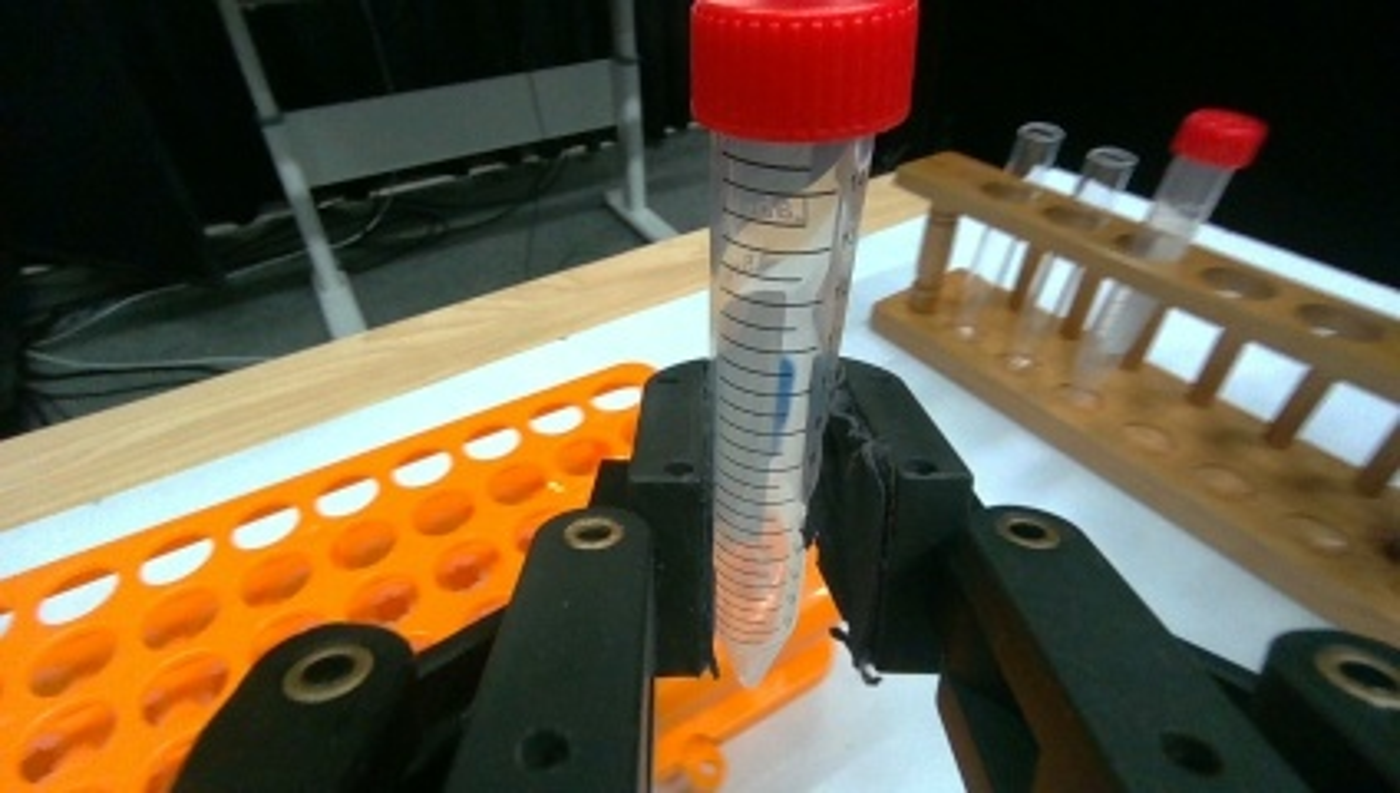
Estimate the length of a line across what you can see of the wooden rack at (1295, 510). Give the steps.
Physical size ≈ 9.0 cm
Edges: (1119, 484), (1207, 253)
Size in pixels = √((1207 − 1119)² + (484 − 253)²) = 247 px
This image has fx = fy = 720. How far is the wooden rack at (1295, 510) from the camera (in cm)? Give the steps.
Depth = focal length × physical size / size in pixels = 720 × 9.0 / 247 = 26.2 cm
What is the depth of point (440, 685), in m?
0.066
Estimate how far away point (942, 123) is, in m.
1.252
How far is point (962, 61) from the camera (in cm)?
117.1
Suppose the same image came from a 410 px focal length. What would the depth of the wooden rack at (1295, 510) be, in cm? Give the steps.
Depth = focal length × physical size / size in pixels = 410 × 9.0 / 247 = 14.9 cm
